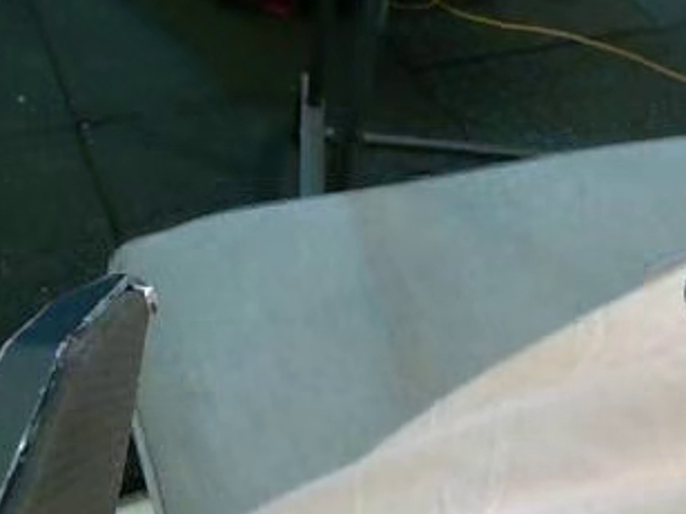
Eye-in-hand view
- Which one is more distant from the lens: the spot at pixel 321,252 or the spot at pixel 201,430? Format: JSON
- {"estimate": "spot at pixel 321,252"}
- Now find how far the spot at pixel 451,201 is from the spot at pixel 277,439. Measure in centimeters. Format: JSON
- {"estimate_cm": 21.5}
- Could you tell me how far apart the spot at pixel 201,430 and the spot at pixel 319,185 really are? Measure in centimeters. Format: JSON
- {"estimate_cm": 46.9}
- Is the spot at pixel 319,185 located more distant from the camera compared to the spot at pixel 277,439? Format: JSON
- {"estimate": true}
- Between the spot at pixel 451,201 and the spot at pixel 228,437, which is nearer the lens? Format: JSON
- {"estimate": "spot at pixel 228,437"}
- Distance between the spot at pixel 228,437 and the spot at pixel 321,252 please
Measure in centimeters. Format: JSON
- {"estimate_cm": 13.7}
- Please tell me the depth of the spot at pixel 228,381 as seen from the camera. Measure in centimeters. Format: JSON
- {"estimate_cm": 49.1}
